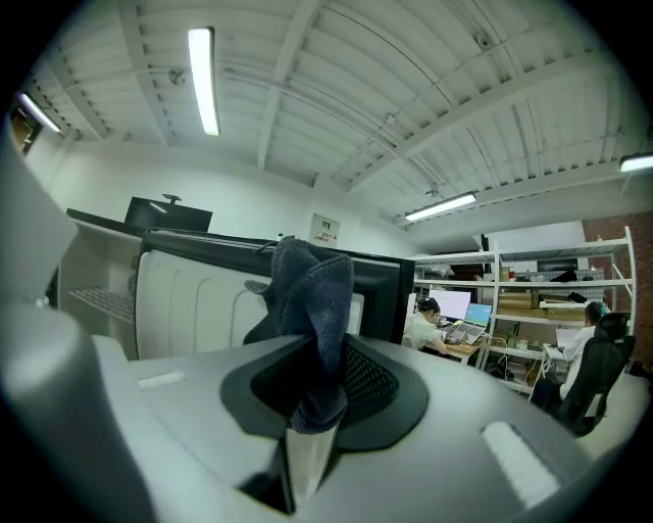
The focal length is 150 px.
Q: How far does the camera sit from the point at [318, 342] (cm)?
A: 9.2 cm.
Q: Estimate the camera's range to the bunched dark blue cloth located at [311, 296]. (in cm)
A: I'd say 9.6 cm.
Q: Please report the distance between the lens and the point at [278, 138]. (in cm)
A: About 174.2 cm.
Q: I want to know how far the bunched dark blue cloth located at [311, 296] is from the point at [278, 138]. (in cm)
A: roughly 245.1 cm
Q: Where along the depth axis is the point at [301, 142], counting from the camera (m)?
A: The depth is 1.804 m.
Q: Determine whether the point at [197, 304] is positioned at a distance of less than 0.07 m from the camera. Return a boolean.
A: false
